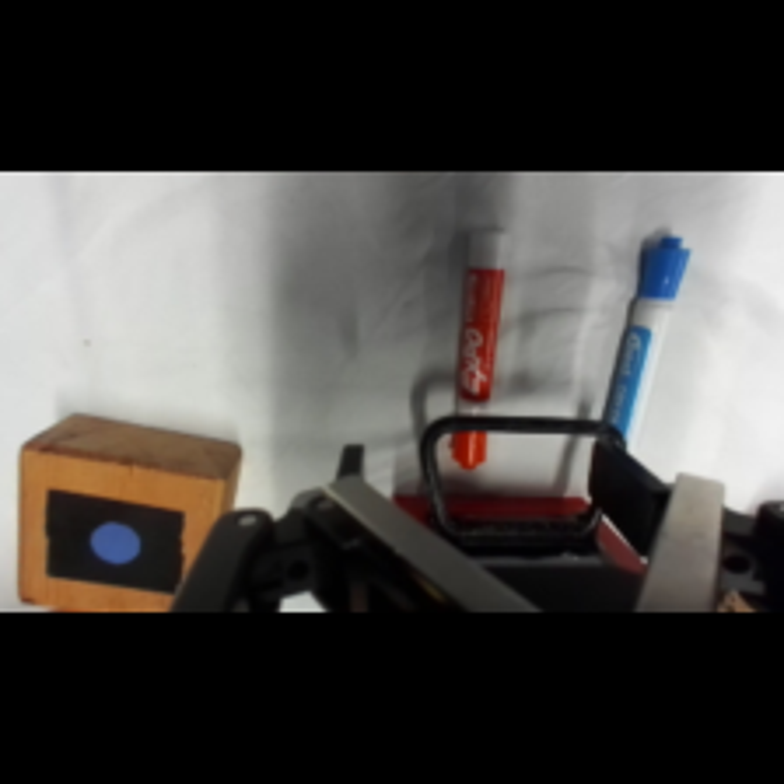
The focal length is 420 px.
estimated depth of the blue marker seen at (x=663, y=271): 21.5 cm
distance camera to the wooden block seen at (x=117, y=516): 20.0 cm
